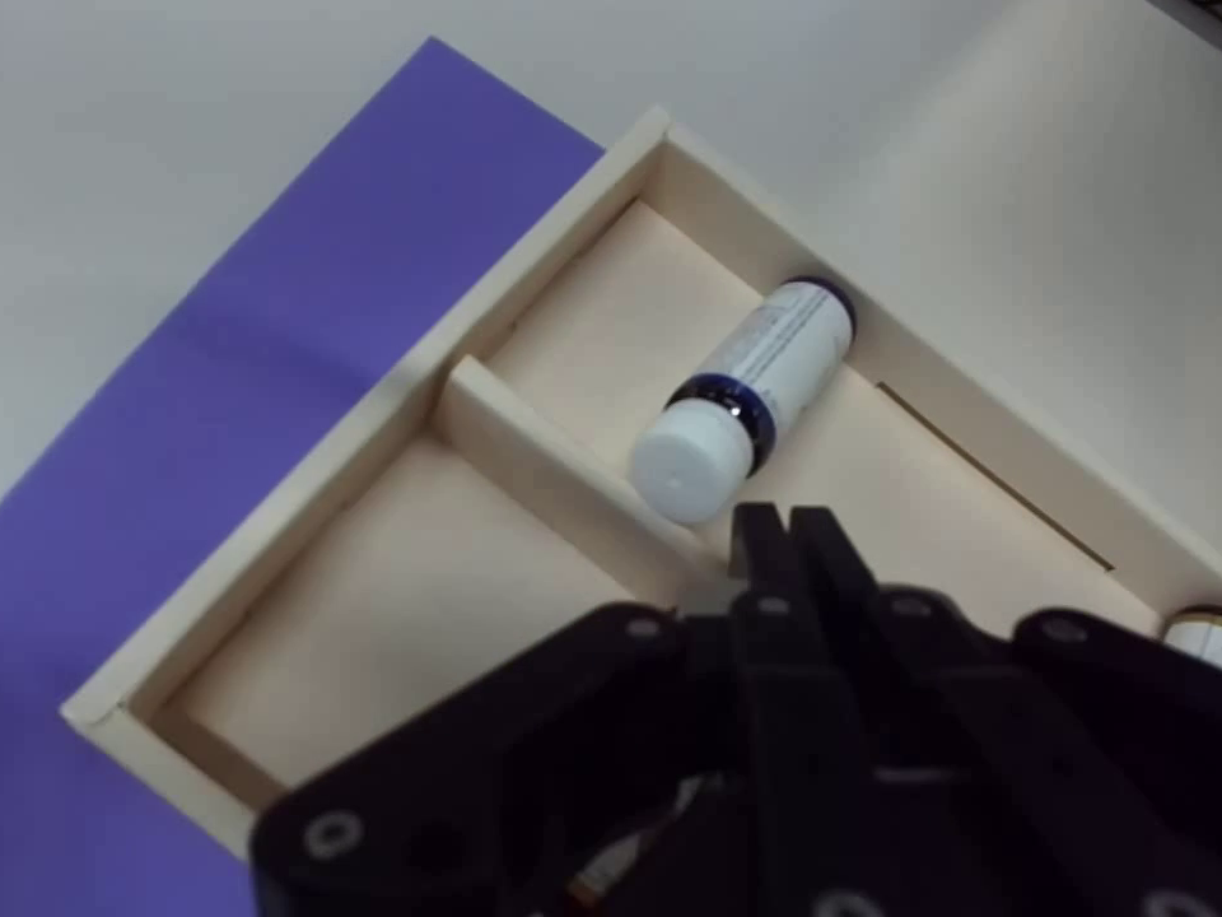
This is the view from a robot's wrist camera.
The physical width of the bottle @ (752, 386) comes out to 2.2 cm.
